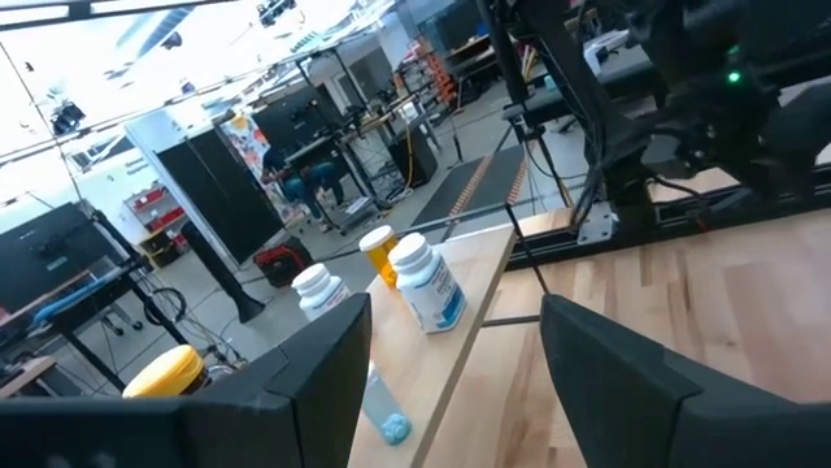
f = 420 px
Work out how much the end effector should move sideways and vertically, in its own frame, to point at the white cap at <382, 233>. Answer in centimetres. Left: 5.7 centimetres, down: 11.5 centimetres.
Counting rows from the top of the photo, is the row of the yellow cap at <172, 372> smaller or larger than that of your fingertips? Larger.
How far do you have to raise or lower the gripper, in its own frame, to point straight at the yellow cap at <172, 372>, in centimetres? Down: 10.9 centimetres.
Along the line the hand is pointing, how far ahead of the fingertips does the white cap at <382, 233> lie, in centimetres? Around 38.8 centimetres.
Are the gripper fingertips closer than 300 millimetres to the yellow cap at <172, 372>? Yes.
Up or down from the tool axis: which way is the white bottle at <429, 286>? Down.
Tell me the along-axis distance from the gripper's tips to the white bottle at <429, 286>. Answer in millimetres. Around 237 millimetres.
